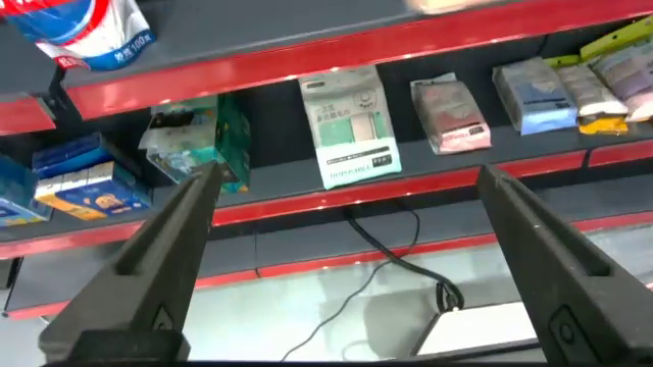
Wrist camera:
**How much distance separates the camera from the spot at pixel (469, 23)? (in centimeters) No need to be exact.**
38 cm.

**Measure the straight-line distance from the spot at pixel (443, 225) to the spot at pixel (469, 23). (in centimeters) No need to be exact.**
76 cm.

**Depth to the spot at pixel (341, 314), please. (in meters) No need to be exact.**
1.05 m.

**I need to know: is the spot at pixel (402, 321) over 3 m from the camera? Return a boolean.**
False

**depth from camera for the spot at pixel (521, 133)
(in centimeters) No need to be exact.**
74 cm.

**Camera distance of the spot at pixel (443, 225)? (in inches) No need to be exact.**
41 in.

